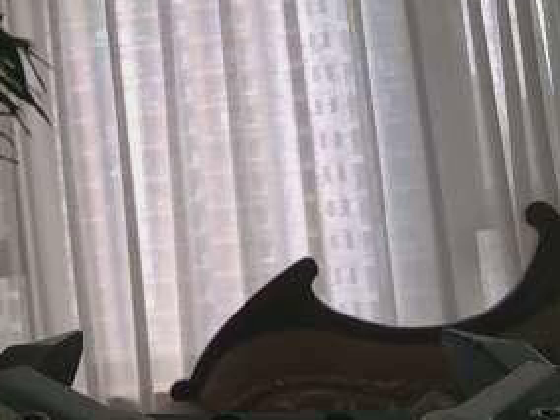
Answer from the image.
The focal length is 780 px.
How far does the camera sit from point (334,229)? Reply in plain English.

Roughly 2.38 meters.

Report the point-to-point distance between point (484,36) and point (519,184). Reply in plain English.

Best guess: 0.46 meters.

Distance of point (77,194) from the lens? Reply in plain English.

The camera is 2.41 meters from point (77,194).

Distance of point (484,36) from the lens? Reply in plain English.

I'd estimate 2.38 meters.

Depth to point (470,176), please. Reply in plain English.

It's 2.38 meters away.

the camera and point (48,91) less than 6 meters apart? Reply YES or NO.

YES.

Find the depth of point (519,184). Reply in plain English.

About 2.38 meters from the camera.

